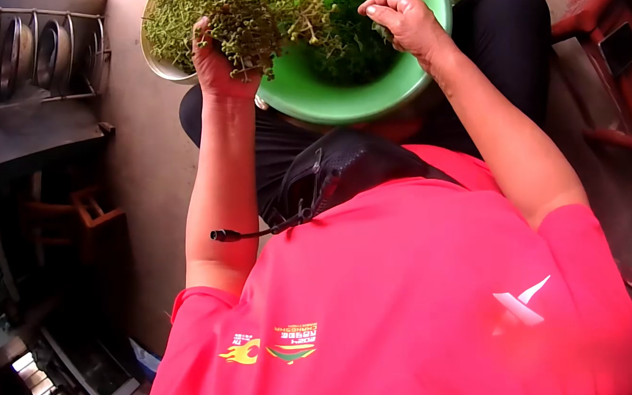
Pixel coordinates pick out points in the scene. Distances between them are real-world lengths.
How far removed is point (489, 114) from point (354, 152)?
6.20 inches

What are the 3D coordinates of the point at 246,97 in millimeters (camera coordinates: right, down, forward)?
(-81, -115, 318)

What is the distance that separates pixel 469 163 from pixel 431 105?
152 millimetres

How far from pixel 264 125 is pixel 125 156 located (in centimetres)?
95.7

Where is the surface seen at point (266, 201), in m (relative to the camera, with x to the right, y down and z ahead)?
(-0.083, 0.008, 0.484)

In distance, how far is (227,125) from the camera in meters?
0.32

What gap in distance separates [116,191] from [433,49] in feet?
4.55

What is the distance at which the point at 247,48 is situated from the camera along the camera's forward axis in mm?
268

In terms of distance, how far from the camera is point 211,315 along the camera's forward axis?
9.54 inches

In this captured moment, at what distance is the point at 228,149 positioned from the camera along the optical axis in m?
0.32

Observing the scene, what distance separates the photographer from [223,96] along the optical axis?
31.0cm

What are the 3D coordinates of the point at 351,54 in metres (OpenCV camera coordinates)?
(0.075, -0.289, 0.542)

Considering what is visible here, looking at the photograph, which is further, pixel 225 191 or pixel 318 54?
pixel 318 54

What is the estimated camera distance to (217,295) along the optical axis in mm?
271

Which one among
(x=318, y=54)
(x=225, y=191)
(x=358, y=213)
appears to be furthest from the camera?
(x=318, y=54)

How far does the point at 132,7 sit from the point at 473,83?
1.40m

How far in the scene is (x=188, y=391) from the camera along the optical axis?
0.532 ft

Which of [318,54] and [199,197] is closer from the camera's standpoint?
[199,197]

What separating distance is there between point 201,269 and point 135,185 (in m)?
1.03

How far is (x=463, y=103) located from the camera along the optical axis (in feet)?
0.95

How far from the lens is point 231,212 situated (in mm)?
330

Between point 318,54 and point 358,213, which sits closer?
point 358,213

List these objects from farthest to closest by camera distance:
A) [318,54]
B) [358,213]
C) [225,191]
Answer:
[318,54] → [225,191] → [358,213]
